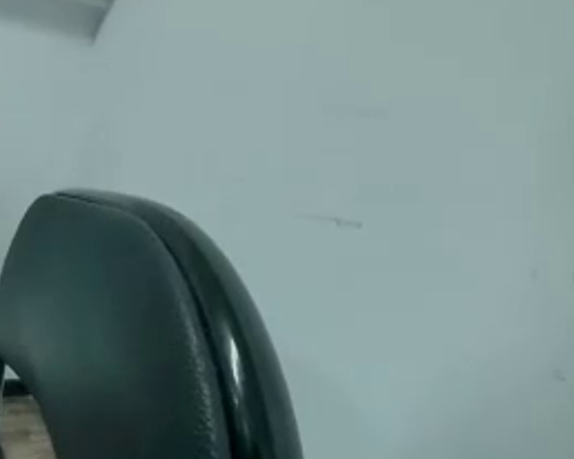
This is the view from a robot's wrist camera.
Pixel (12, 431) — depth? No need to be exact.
Depth: 0.86 meters.
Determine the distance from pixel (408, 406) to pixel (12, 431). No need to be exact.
Somewhere around 1.44 meters.
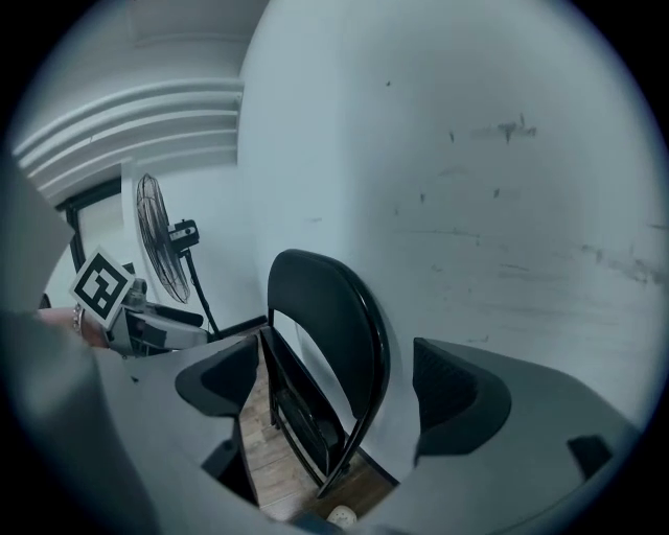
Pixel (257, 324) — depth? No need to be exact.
Depth: 1.48 meters.
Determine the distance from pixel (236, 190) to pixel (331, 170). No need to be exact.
Somewhere around 1.33 meters.
